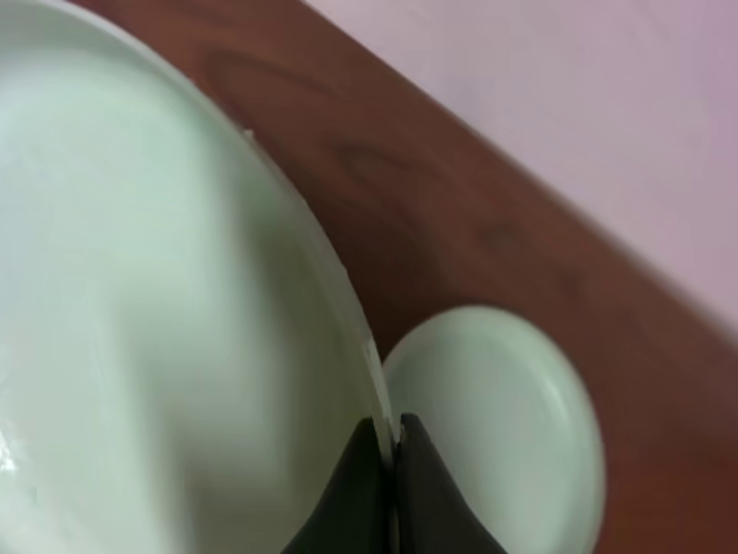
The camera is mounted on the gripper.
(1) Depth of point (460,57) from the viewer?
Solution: I'd say 380 millimetres.
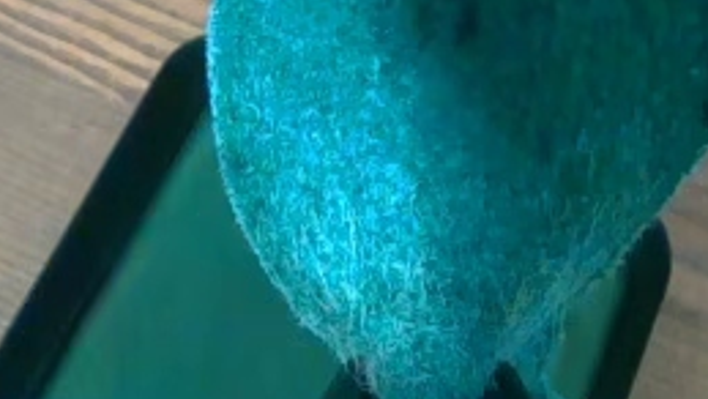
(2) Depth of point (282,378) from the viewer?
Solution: I'd say 320 millimetres.
